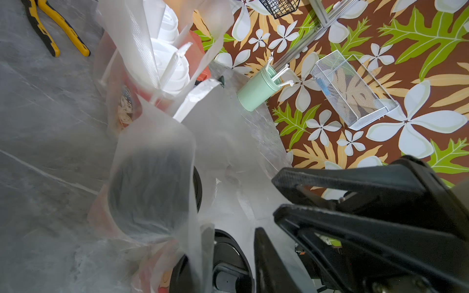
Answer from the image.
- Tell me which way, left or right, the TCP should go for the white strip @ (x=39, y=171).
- Left.
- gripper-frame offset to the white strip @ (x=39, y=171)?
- 27.2cm to the left, then 4.7cm down, then 12.8cm forward.
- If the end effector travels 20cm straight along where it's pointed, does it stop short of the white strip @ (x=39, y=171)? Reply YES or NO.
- NO.
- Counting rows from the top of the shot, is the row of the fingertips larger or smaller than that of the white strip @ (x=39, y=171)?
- Larger.
